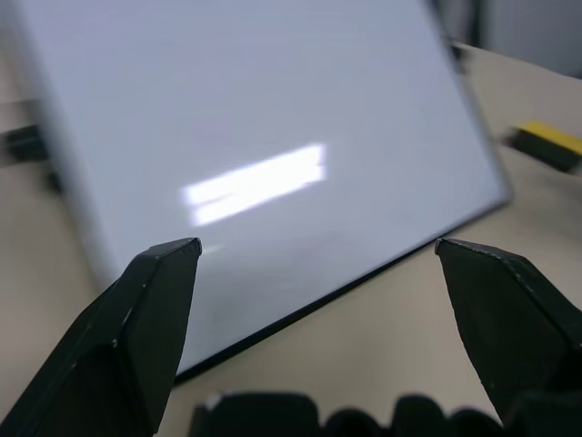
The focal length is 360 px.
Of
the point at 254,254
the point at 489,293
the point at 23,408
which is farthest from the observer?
the point at 254,254

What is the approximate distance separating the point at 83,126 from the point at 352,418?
0.157 metres

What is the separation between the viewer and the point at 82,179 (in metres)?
0.150

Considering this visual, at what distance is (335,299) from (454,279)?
103mm

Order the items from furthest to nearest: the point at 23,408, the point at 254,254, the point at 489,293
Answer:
1. the point at 254,254
2. the point at 489,293
3. the point at 23,408

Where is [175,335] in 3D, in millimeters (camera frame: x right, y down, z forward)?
(-26, 26, 81)

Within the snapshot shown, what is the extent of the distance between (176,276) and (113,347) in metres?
0.027

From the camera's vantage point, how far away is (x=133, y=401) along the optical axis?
0.207 ft

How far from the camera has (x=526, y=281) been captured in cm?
6.9

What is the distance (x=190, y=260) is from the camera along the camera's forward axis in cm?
9.6

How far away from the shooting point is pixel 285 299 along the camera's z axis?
16.7 centimetres

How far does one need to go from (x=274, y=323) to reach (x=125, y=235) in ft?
0.258

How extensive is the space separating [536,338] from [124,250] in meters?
0.143

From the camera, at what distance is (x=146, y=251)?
0.284 ft

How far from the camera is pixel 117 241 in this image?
0.490ft

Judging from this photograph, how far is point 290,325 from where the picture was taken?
181 millimetres

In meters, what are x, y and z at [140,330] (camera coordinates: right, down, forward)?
(-0.027, 0.020, 0.063)

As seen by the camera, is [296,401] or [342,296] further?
[342,296]

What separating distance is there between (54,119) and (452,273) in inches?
6.46

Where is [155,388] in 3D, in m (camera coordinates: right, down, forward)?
(-0.026, 0.033, 0.069)

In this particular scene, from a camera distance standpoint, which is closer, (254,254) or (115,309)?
(115,309)

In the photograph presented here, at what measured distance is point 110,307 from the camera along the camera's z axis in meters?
0.063
